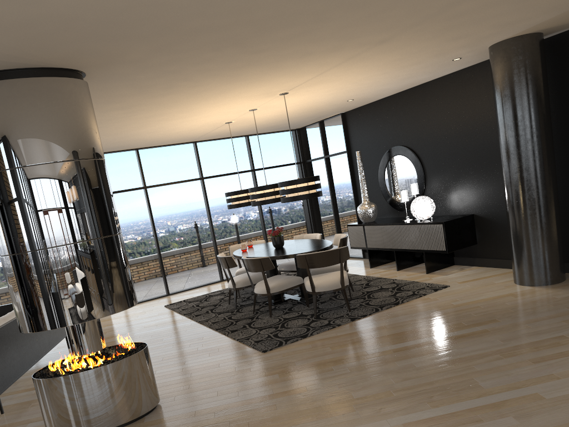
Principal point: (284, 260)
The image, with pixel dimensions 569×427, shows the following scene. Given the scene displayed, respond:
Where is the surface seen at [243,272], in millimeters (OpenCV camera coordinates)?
(-645, 192, 7752)

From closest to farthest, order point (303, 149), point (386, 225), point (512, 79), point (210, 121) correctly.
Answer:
1. point (512, 79)
2. point (210, 121)
3. point (386, 225)
4. point (303, 149)

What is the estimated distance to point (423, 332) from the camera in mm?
4782

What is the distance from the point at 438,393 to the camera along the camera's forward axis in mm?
3487

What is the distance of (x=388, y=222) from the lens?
7797mm

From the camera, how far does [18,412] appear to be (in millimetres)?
4576

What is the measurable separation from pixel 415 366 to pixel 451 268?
3641 millimetres

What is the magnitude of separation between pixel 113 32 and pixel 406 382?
3159 mm

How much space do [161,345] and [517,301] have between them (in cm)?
408

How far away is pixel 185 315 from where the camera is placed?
23.8 ft

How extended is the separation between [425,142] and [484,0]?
374 cm

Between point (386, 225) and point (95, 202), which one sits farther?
point (386, 225)

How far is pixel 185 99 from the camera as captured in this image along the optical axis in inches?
211

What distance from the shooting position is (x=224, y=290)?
861 cm

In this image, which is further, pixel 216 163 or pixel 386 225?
pixel 216 163

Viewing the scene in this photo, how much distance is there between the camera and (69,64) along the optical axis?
3491 mm

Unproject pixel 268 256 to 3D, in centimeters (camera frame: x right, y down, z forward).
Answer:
(-21, -5, 635)

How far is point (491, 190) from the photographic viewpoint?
6619 millimetres

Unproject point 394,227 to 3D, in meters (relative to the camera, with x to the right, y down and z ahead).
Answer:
(1.70, -0.51, 7.57)

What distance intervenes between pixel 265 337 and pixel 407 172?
13.0 feet

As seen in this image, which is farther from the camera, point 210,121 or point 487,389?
point 210,121

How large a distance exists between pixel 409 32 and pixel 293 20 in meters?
1.37

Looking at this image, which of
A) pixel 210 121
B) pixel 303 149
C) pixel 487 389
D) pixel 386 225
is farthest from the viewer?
pixel 303 149
